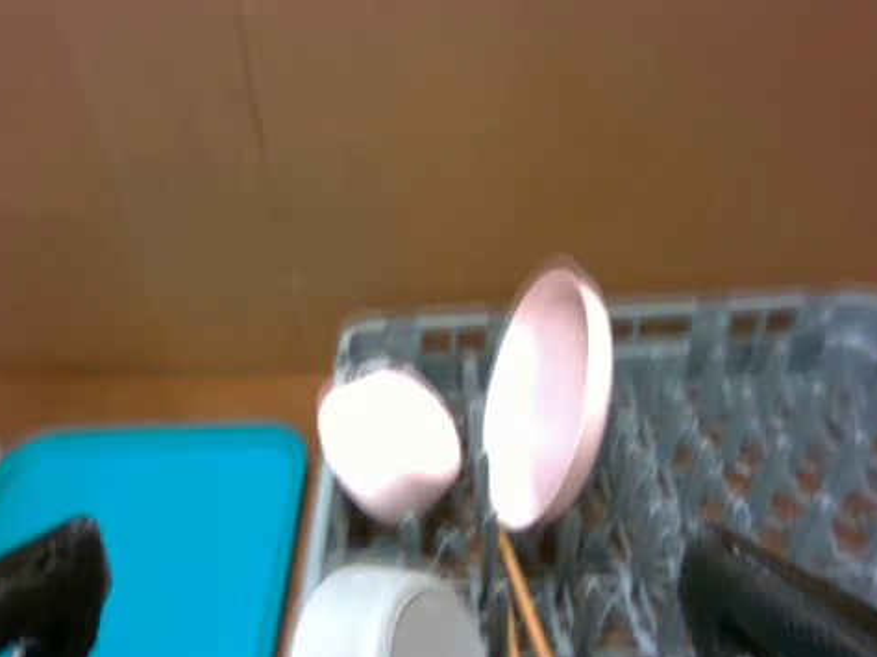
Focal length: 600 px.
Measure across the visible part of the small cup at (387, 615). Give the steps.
True span: about 9.3 cm
Edge pixels: (300, 615), (470, 615)
Span in the image = 470 - 300 = 170 px
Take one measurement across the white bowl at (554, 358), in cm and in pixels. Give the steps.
True span: about 17.9 cm
Edge pixels: (522, 528), (575, 265)
Span in the image = sqrt((575 - 522)^2 + (528 - 265)^2) = 268 px
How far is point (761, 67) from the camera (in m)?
0.456
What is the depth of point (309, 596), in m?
0.337
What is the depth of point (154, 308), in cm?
65.0
